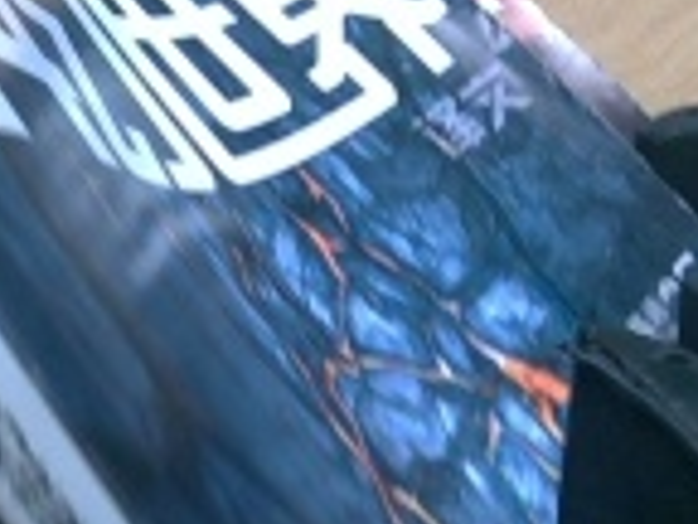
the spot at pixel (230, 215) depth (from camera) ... 6.3 in
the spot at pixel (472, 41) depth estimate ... 8.5 in
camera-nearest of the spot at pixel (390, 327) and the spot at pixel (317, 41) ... the spot at pixel (390, 327)
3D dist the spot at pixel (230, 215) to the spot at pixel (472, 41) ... 3.1 in
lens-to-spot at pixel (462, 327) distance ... 6.7 in
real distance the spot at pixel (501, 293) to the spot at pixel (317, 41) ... 2.3 in
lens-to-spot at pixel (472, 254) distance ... 7.1 in
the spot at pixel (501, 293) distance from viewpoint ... 7.1 in
